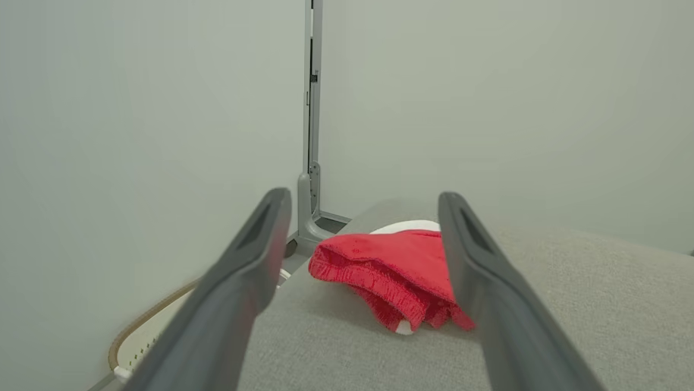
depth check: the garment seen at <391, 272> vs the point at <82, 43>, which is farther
the point at <82, 43>

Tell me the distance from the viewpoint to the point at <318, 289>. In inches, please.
16.0 in

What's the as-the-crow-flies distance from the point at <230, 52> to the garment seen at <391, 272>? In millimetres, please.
552 mm

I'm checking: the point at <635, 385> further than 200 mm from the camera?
yes

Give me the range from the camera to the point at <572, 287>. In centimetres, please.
40.0 cm

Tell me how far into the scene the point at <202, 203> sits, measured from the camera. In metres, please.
0.711 m

